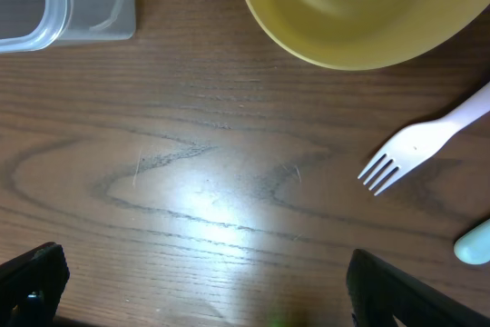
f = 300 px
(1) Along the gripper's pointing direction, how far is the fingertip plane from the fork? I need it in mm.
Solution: About 102 mm.
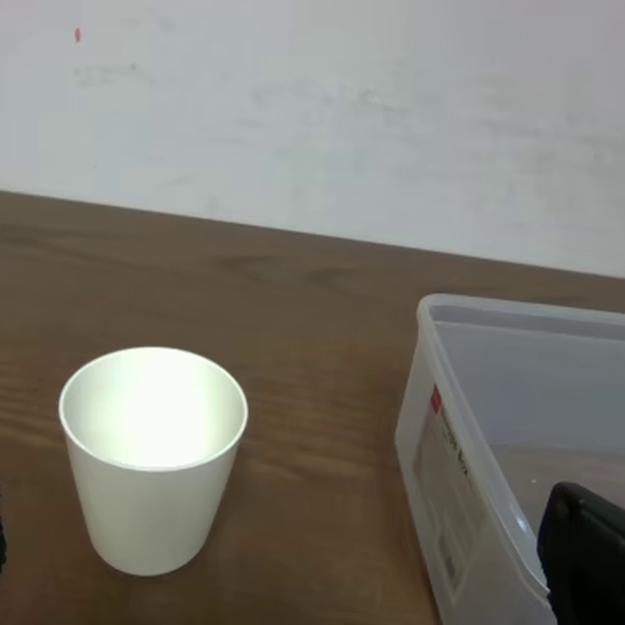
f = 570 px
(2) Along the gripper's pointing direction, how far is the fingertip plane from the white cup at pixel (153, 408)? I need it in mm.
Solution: About 155 mm.
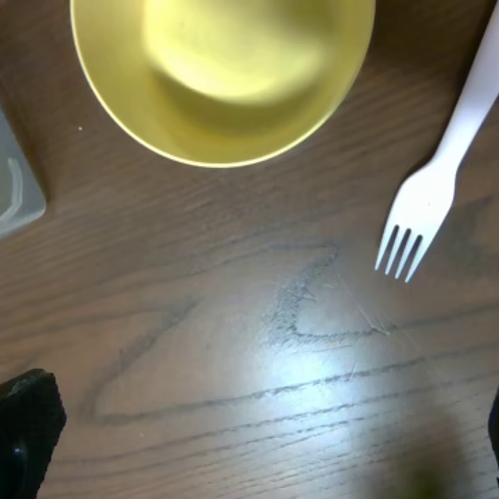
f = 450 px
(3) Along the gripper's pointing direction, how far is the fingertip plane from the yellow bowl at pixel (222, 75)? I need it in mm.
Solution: About 161 mm.
